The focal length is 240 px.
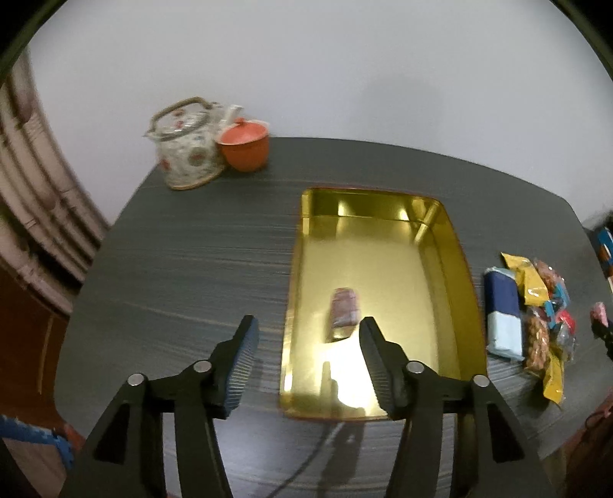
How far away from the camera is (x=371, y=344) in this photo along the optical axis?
0.091 metres

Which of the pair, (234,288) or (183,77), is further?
(183,77)

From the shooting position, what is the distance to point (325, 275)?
0.821ft

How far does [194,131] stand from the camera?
29.3 centimetres

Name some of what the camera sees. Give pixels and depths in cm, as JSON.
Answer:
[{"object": "orange lidded cup", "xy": [245, 148], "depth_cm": 31.2}, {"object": "gold tin", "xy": [452, 245], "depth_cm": 22.8}, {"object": "patterned teapot", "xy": [188, 149], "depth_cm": 29.9}, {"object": "small pink-brown wrapped snack", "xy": [344, 312], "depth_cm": 18.0}]

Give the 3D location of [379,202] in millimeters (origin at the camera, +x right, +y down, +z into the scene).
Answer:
(90, -64, 274)

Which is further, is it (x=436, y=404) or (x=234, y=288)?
(x=234, y=288)

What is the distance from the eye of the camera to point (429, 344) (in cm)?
20.4

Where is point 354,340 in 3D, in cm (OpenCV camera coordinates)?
(4.6, 8.1, 21.1)

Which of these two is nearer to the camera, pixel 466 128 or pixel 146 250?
pixel 146 250

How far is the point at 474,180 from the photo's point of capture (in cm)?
36.8

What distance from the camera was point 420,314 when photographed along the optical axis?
0.223m

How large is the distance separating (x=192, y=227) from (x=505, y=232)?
0.497 m

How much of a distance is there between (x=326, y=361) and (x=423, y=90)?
0.458 metres

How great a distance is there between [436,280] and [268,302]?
19.0 cm

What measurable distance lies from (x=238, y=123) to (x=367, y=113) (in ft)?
0.786

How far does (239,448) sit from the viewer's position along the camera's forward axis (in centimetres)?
14.8

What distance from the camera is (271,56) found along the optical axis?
0.965ft
